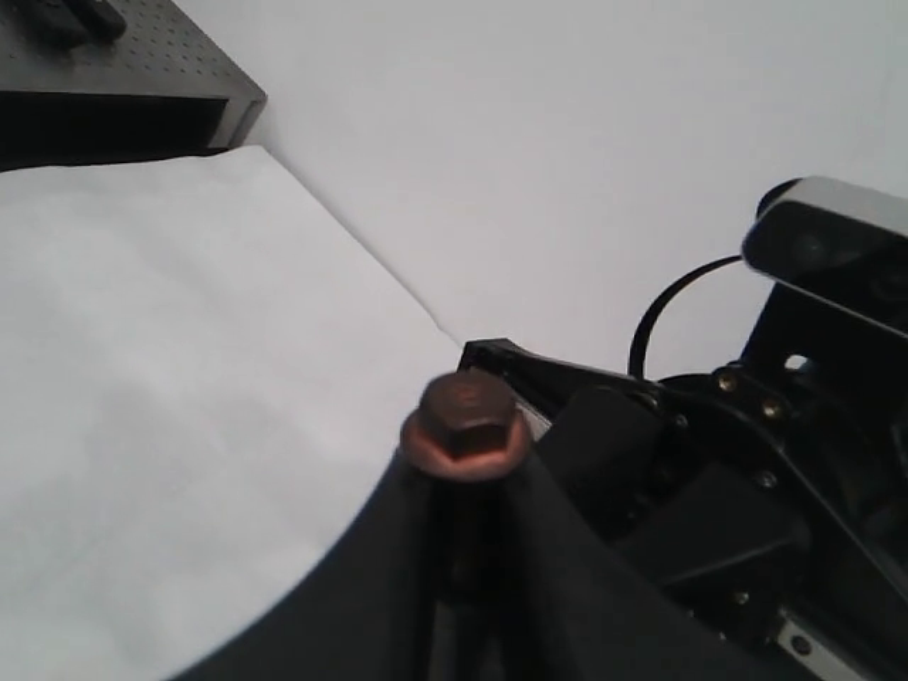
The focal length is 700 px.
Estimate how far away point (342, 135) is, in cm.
75.6
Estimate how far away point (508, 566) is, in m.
0.092
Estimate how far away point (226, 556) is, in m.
0.439
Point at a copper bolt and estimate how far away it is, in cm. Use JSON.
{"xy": [468, 433], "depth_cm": 9.7}
